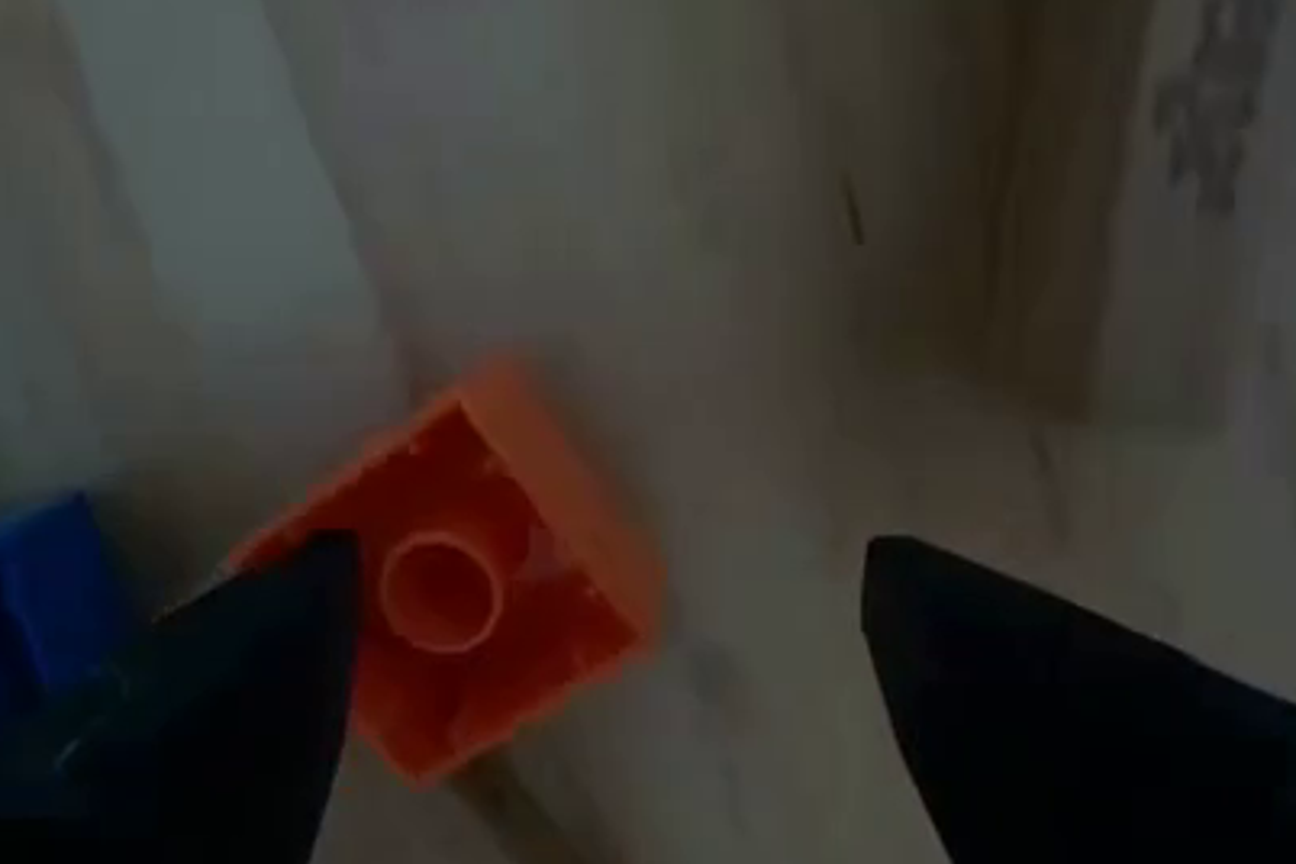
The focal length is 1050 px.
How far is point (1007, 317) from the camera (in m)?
0.118
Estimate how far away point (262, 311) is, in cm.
12.8
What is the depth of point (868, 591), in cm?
10.9
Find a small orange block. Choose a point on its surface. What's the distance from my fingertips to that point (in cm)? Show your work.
Where the fingertips would meet: pixel (624, 571), depth ≈ 10.9 cm
Small orange block: pixel (507, 565), depth ≈ 10.3 cm
Ahead = object depth - fingertip depth = 10.3 - 10.9 = -0.6 cm
Right of the fingertips ≈ -1.2 cm
Down from the fingertips ≈ -0.2 cm
Distance = √(ahead² + right² + down²) = √((-0.6)² + (-1.2)² + (-0.2)²) = 1.4 cm
